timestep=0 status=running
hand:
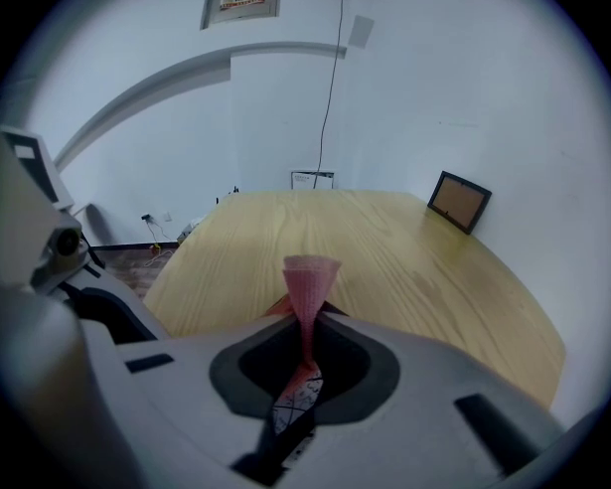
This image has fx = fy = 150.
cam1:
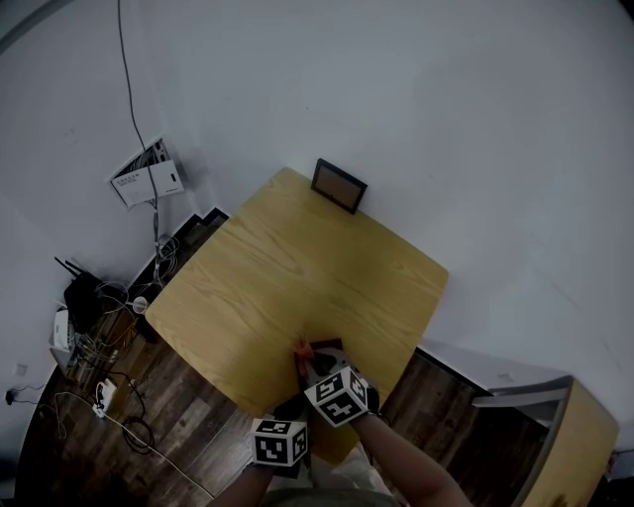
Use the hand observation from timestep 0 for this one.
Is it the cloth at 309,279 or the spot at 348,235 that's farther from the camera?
the spot at 348,235
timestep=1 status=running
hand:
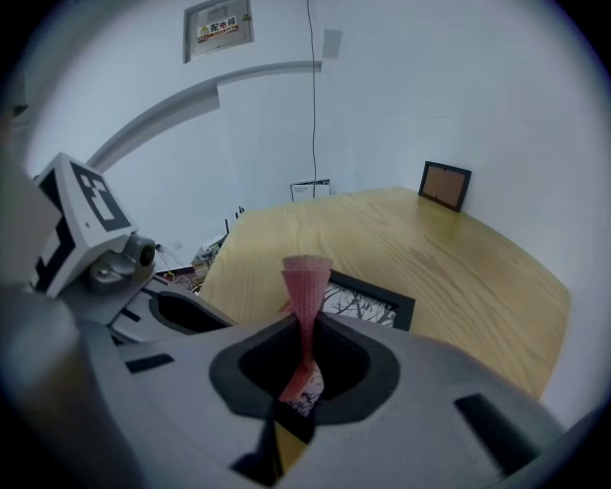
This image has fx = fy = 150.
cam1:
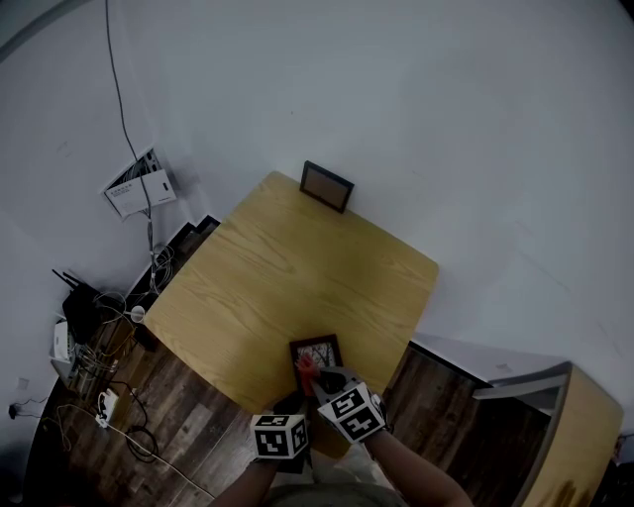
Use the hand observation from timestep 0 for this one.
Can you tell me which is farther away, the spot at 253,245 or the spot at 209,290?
the spot at 253,245
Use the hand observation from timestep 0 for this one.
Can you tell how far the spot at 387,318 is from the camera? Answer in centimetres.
12.4cm
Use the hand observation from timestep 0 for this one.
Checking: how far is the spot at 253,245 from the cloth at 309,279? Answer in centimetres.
13.7cm
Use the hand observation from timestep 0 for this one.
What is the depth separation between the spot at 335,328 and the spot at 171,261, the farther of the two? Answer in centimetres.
9.7cm
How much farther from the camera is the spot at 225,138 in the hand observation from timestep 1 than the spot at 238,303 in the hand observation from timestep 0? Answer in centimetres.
68.0cm
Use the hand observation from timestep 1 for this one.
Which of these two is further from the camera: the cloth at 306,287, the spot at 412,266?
the spot at 412,266
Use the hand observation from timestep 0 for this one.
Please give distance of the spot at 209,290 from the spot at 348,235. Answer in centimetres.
20.7cm
